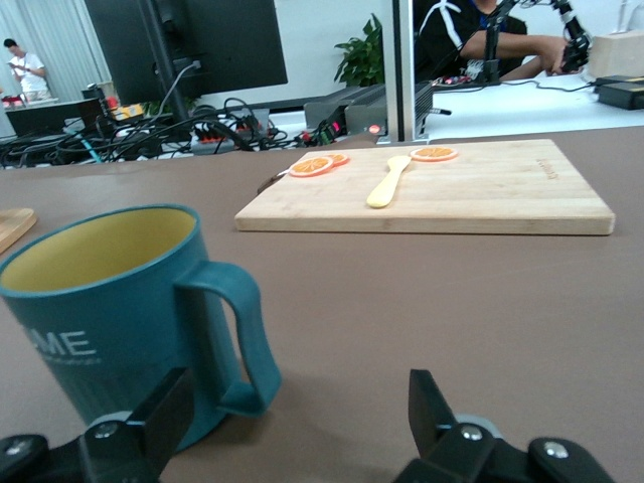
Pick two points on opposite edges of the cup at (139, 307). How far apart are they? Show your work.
Actual size ≈ 12.2 cm
Endpoints: (82, 220), (217, 423)
Size in the image = √((217 − 82)² + (423 − 220)²) = 244 px
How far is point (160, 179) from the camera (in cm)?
62.6
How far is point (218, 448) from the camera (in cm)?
18.1
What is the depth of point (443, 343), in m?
0.221
